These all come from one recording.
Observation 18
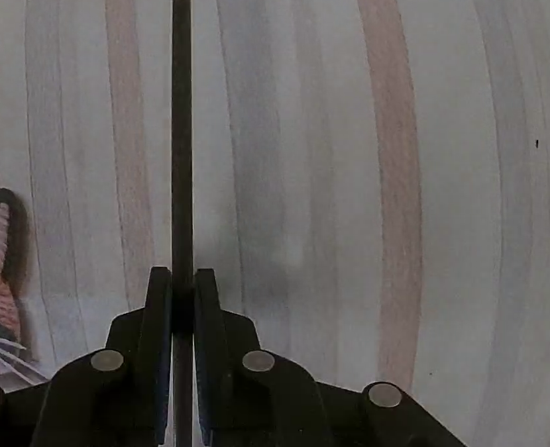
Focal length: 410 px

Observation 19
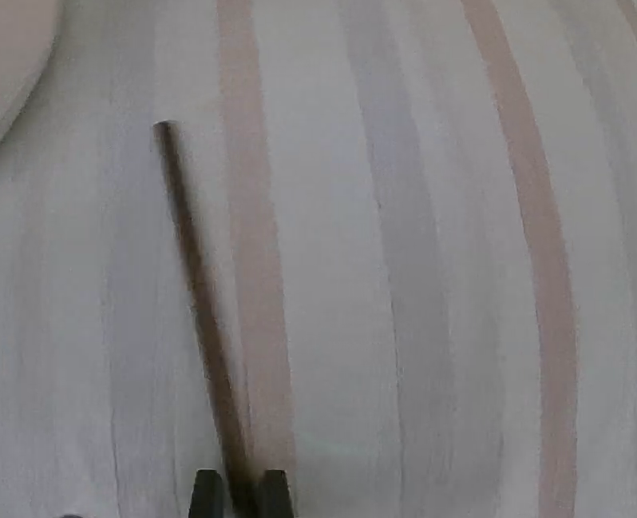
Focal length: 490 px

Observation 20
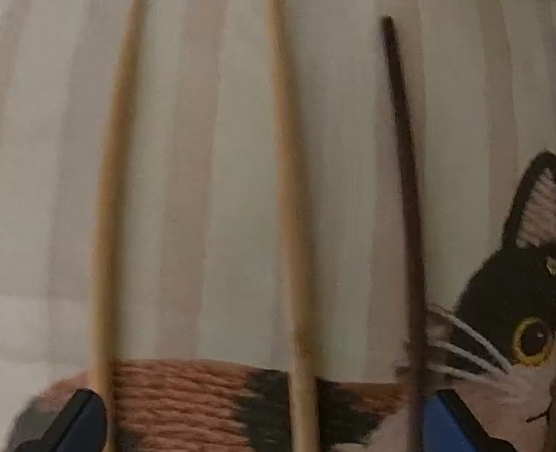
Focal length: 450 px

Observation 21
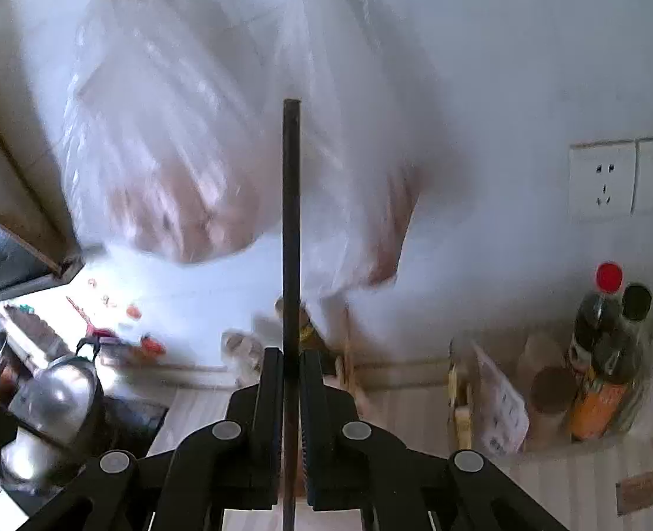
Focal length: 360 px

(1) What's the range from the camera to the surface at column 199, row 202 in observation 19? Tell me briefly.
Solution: 13.6 cm or so.
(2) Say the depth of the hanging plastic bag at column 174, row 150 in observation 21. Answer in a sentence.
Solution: It's roughly 25.1 cm from the lens.
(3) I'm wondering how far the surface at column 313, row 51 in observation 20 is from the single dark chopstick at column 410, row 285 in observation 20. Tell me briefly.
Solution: Around 8.4 cm.
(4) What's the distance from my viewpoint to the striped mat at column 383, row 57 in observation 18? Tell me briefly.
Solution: Depth: 9.8 cm.
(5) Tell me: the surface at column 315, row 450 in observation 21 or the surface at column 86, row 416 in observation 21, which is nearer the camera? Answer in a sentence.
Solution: The surface at column 315, row 450 in observation 21 is nearer the lens.
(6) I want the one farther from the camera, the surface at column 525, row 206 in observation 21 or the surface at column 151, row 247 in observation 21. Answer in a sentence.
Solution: I'd go with the surface at column 525, row 206 in observation 21.
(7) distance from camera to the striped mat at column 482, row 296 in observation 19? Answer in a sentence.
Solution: It's roughly 13.6 cm from the lens.
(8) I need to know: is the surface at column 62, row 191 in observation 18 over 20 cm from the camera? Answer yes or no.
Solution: No
